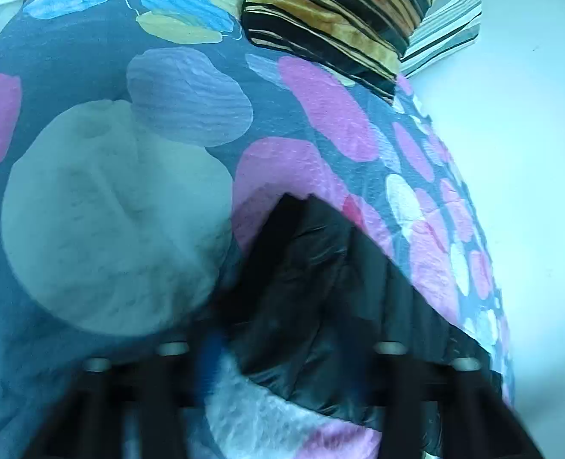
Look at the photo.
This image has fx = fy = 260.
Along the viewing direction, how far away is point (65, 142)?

8 centimetres.

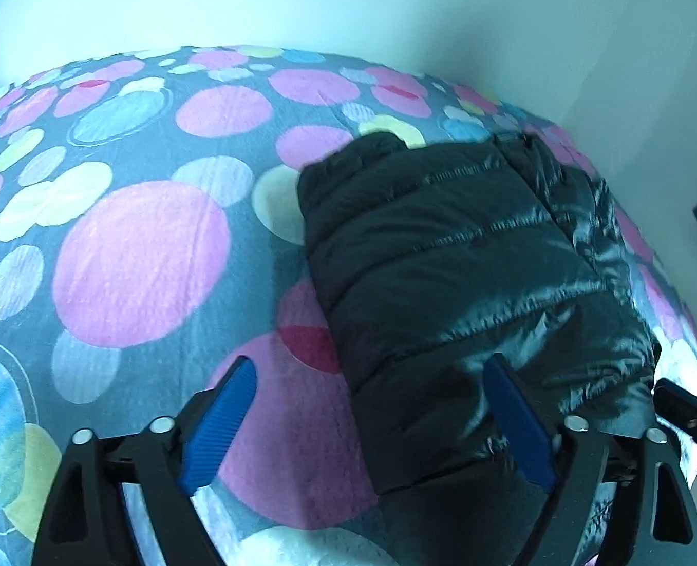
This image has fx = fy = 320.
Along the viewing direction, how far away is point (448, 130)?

45 centimetres.

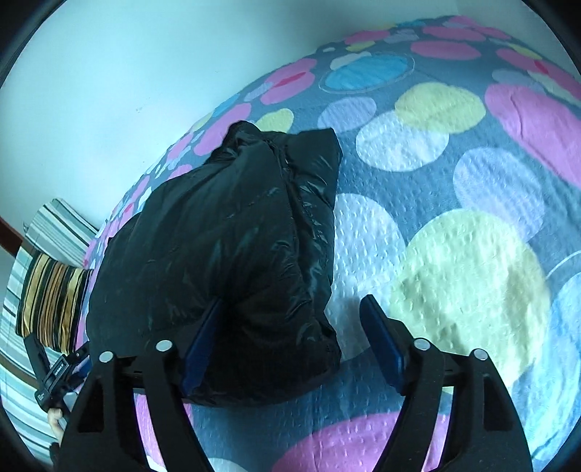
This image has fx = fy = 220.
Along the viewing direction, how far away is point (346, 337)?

12 centimetres.

